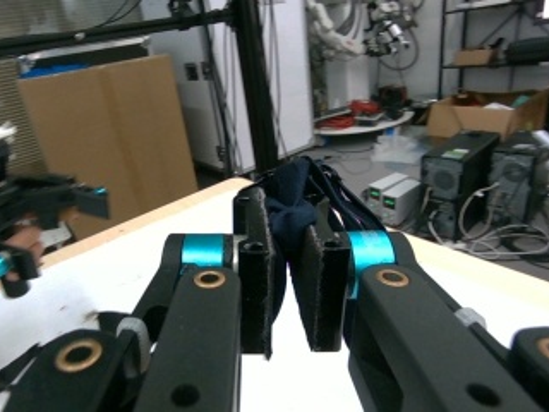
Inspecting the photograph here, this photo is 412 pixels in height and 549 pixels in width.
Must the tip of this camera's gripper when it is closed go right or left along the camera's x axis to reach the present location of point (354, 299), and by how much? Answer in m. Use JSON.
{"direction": "right", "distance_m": 0.018}

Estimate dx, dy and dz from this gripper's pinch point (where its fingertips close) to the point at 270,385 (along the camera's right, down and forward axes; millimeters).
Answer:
(-2, 151, 215)

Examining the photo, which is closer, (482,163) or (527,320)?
(527,320)

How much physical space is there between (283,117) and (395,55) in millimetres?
1475

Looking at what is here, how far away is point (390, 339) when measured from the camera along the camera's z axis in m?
0.059

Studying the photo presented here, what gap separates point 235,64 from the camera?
59.00 inches

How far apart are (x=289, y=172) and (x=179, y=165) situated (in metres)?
2.068

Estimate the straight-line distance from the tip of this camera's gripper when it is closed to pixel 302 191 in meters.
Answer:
0.015

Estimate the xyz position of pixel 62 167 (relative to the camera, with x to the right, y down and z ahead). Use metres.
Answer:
(-1.029, -0.188, 1.717)

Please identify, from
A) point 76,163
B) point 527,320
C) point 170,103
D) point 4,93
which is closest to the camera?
point 527,320

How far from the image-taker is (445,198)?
159.0cm

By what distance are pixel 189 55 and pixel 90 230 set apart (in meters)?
1.181

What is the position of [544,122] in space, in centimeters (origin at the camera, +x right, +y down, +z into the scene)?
(163.5, -50.8, 242.1)

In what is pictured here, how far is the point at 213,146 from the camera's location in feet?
7.762

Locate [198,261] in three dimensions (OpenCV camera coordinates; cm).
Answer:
(-1.7, 1.2, 7.9)

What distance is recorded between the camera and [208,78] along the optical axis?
2157 millimetres

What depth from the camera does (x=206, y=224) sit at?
0.622 metres

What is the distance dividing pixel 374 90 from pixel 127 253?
3.275 metres

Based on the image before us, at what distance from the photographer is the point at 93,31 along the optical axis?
3.544 ft

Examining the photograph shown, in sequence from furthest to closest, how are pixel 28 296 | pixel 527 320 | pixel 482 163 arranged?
1. pixel 482 163
2. pixel 28 296
3. pixel 527 320

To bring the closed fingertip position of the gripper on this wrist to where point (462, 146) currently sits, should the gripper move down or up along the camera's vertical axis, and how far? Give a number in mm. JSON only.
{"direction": "up", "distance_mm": 251}

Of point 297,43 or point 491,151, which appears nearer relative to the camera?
point 491,151

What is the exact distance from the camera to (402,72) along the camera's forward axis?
10.981ft

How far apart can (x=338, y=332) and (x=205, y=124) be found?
7.796 feet

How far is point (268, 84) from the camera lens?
1.434 m

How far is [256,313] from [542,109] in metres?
2.800
